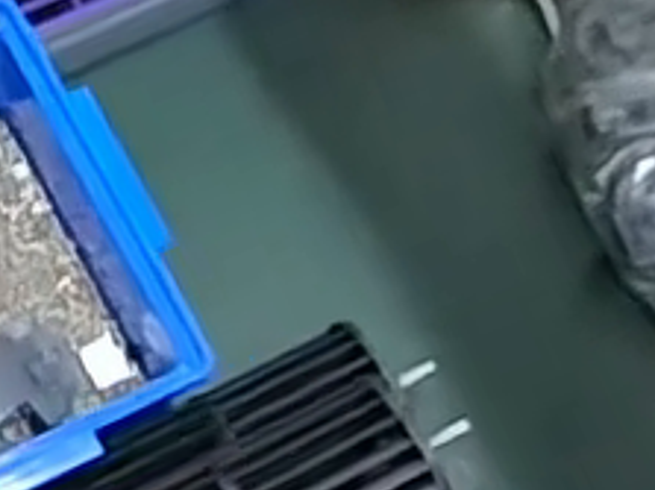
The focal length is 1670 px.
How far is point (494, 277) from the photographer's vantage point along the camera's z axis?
49.9 cm

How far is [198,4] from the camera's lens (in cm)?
49.8

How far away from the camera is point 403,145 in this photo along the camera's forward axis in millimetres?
510

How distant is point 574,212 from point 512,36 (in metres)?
0.060

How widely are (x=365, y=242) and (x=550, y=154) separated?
0.060 m

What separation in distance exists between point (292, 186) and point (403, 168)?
0.034 m

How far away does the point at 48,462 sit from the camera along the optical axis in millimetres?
389

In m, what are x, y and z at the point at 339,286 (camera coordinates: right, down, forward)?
(0.003, 0.012, 0.506)

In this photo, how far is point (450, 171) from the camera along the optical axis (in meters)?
0.507

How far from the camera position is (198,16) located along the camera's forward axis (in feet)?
1.643

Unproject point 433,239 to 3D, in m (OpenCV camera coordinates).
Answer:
(0.031, -0.002, 0.503)

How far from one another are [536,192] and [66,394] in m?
0.156

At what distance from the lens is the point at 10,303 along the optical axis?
0.453 metres

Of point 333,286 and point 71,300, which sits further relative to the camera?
point 333,286

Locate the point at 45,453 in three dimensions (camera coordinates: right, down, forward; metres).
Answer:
(-0.067, 0.050, 0.392)

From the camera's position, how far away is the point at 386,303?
502 mm

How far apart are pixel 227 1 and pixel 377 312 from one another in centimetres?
10.4

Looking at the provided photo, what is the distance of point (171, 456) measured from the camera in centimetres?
42.4

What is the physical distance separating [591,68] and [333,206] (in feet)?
0.277
